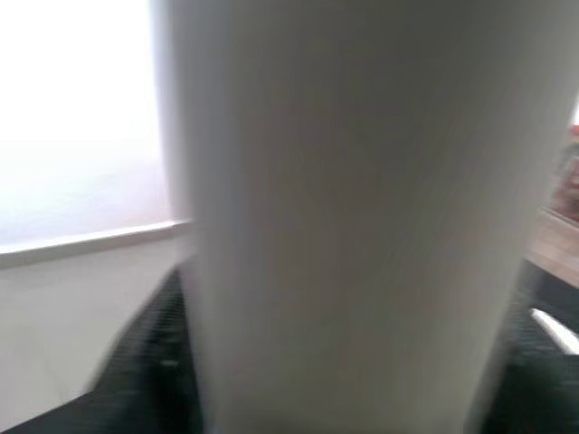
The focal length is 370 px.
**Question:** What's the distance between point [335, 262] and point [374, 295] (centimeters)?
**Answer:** 0.8

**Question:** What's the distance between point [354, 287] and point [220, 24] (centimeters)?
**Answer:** 3.9

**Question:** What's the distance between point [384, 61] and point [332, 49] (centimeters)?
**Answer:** 0.6

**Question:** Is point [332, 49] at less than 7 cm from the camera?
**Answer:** yep

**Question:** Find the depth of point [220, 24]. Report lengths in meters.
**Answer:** 0.044

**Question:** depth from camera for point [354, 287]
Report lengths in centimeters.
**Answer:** 5.3

